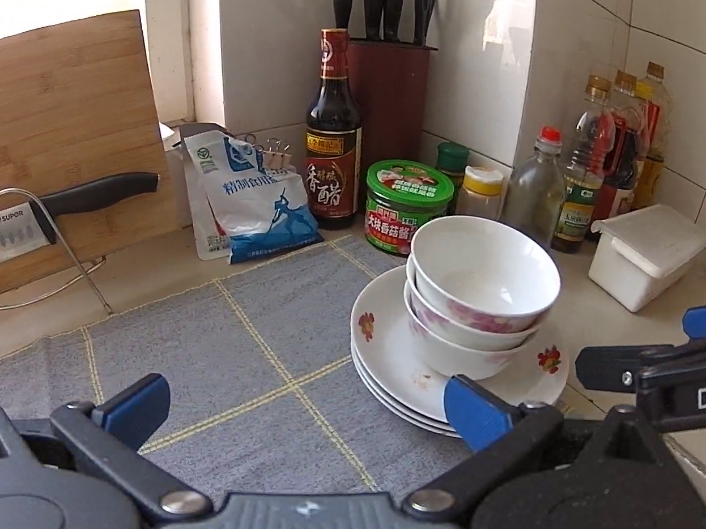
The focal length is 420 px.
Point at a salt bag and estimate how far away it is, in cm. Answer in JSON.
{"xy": [260, 205], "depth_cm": 45.5}
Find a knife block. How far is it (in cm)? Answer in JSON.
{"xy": [389, 75], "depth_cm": 45.7}
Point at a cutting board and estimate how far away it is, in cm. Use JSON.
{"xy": [43, 110], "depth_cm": 32.7}
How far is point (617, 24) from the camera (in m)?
0.47
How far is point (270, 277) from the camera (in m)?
0.44
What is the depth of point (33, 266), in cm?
34.3
